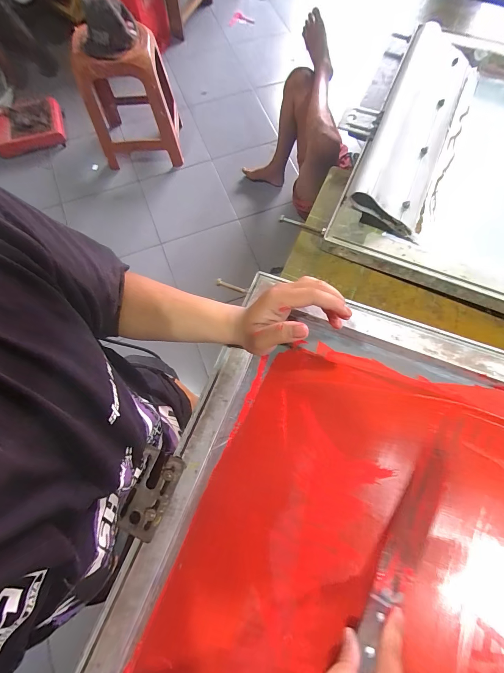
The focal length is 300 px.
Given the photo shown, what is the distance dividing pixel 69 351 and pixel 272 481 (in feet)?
0.80

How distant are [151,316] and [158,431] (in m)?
0.13

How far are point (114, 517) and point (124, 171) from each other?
1749 mm

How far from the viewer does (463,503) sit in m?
0.31

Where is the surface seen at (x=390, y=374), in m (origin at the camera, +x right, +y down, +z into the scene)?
(0.164, 0.045, 0.358)

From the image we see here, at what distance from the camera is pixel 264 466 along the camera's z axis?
13.32 inches

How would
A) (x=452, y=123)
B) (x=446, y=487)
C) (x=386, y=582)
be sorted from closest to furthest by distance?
(x=386, y=582), (x=446, y=487), (x=452, y=123)

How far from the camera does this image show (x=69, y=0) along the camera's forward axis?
1686 mm

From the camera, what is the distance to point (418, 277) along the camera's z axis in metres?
0.39

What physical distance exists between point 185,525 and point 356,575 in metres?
0.18

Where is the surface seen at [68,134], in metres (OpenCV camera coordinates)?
(-0.963, -1.056, 1.578)

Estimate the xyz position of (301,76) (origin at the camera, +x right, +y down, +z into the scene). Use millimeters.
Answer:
(176, -935, 1084)

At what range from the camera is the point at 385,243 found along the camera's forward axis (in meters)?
0.39

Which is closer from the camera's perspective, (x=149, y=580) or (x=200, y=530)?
(x=149, y=580)

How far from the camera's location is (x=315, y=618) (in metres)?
0.29

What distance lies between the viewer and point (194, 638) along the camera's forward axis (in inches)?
11.53

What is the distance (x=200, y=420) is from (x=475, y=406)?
30.8cm

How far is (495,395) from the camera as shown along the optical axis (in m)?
0.34

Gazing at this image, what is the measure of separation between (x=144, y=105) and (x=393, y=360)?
70.97 inches

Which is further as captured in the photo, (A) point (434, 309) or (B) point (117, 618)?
(A) point (434, 309)

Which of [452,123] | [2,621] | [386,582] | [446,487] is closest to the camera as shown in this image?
[2,621]

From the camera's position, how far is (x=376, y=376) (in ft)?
1.18

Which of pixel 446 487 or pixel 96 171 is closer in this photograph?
pixel 446 487
